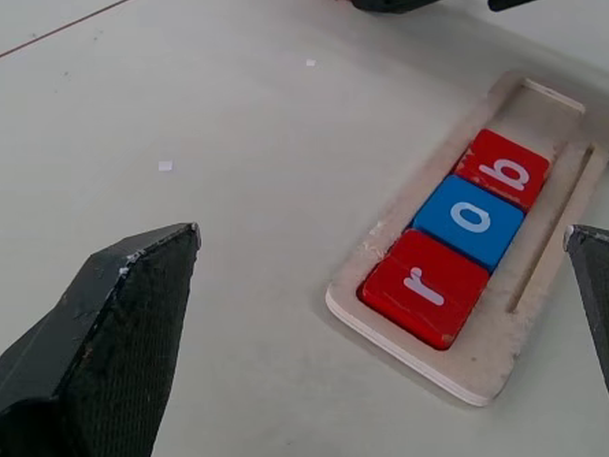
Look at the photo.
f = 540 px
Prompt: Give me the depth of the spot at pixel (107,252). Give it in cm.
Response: 8.1 centimeters, roughly.

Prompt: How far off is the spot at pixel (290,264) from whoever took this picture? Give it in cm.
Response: Depth: 18.2 centimeters.

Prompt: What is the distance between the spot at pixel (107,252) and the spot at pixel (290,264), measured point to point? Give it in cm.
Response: Approximately 10.4 centimeters.

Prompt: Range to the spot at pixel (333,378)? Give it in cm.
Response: Close to 15.9 centimeters.

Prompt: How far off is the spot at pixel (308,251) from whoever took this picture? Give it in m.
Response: Depth: 0.185 meters.

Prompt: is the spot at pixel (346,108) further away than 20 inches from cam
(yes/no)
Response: no

